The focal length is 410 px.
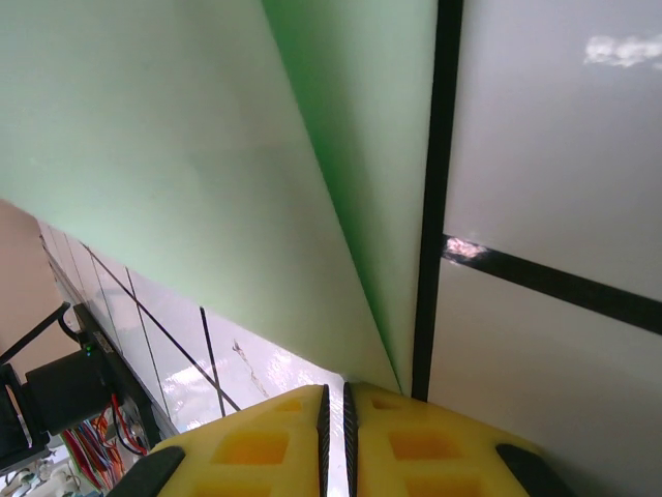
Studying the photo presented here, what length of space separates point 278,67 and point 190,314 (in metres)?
0.13

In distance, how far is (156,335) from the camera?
23.2 centimetres

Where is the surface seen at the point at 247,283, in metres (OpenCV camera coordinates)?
(-0.018, 0.007, 0.088)

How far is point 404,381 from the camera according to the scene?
0.269 feet

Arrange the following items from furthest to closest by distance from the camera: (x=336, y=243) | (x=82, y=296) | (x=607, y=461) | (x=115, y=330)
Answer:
(x=82, y=296) > (x=115, y=330) > (x=336, y=243) > (x=607, y=461)

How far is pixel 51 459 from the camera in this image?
43.51 inches

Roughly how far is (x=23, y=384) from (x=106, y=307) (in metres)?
0.11

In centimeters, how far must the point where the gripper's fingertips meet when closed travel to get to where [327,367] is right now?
0.9

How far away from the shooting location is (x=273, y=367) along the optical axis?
125 millimetres

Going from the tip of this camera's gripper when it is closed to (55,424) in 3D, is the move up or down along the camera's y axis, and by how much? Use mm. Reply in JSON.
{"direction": "down", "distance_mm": 113}

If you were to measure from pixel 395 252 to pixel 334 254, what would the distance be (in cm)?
1.4

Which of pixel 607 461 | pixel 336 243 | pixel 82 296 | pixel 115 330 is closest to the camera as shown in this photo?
pixel 607 461

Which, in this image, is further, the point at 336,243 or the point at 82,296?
the point at 82,296

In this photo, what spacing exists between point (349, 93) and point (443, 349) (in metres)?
0.05

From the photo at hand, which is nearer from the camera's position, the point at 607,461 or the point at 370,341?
the point at 607,461

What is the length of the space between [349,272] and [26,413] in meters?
0.38

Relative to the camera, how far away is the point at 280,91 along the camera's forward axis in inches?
2.81

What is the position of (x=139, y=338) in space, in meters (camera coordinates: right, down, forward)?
(-0.129, 0.057, 0.274)

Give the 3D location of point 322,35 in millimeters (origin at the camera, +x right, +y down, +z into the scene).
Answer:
(-1, -36, 67)

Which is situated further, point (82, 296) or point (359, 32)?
point (82, 296)

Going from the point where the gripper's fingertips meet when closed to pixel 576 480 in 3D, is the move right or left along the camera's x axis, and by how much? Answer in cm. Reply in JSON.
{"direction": "right", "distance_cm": 3.5}

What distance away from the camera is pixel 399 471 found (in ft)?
0.18

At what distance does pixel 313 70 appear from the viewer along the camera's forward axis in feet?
0.23

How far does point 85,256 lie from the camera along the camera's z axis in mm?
335

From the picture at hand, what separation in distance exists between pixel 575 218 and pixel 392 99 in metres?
0.03

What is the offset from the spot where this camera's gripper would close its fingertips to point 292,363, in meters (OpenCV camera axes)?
(-0.013, -0.003, 0.022)

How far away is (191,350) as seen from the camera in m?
0.19
